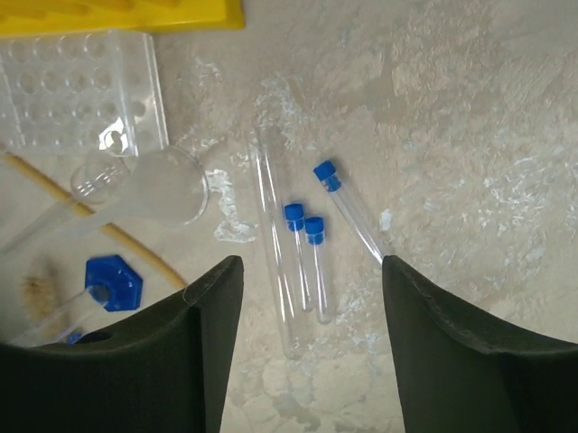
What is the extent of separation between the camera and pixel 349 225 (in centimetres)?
27.0

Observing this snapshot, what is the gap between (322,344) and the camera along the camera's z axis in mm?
311

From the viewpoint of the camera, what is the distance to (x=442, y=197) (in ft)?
0.807

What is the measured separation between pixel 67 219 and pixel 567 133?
1.215ft

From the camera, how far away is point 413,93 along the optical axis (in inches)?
9.09

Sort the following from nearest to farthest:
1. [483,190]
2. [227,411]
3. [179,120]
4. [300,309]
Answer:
[483,190], [179,120], [300,309], [227,411]

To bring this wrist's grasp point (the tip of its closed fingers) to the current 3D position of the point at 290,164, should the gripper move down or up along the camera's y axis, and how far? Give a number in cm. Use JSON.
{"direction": "up", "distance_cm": 5.3}

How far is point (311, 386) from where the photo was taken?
328 mm

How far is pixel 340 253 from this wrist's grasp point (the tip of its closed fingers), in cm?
13.4

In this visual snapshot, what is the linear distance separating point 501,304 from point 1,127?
1.316ft

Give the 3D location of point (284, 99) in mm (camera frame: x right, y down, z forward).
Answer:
(-3, -75, 254)

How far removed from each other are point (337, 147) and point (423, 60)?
0.072 meters

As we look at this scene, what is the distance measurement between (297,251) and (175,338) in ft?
0.694

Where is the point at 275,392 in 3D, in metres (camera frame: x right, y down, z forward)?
(-0.011, 0.155, 0.342)

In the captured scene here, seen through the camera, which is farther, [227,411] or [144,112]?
[227,411]

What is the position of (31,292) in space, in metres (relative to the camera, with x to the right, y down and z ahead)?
(-0.223, 0.066, 0.352)

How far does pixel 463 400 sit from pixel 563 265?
22.7 centimetres

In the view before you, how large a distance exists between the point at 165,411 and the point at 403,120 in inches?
8.33

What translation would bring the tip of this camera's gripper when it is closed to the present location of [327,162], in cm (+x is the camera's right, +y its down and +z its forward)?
(1.6, -5.2, 10.2)

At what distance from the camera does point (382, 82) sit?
0.234 m

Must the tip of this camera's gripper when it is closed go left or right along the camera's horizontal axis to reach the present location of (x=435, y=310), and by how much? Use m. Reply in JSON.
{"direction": "right", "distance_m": 0.025}

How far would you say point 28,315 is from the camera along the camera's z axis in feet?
1.182

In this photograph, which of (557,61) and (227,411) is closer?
(557,61)

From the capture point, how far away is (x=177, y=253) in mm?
319

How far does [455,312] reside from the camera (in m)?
0.087

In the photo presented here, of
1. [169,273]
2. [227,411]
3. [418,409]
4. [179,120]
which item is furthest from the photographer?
[227,411]

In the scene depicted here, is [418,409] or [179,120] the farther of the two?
[179,120]
